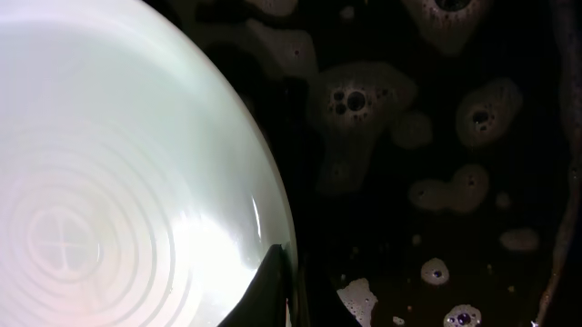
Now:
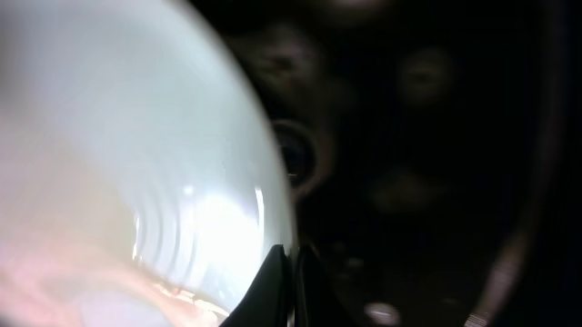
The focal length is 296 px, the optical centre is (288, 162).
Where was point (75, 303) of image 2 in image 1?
out of view
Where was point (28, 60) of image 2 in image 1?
out of view
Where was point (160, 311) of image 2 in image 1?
out of view
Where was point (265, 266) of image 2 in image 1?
on the gripper
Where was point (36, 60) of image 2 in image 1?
out of view
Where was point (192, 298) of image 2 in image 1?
out of view
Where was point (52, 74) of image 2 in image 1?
out of view
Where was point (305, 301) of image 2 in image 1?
on the gripper
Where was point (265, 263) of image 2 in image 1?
on the gripper
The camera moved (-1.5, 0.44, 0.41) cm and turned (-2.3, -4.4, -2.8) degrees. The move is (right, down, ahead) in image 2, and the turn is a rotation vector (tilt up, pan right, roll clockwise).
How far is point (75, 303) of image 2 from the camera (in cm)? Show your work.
In image 1: out of view, so can't triangulate
Depth by eye ≈ 13.4 cm
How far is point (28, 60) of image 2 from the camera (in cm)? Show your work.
In image 1: out of view, so can't triangulate
Depth by eye ≈ 11.6 cm
